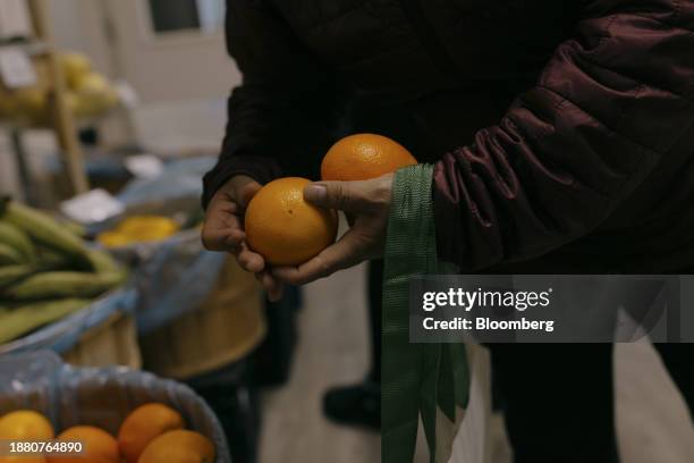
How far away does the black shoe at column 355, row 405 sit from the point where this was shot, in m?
The depth is 2.006 m.
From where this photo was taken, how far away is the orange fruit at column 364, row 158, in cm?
About 103.0 cm from the camera.
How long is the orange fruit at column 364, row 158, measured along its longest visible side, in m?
I make the orange fruit at column 364, row 158 about 0.097 m.
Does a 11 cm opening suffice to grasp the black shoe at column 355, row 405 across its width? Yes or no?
Yes
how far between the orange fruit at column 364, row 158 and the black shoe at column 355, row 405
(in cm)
~107.2 cm
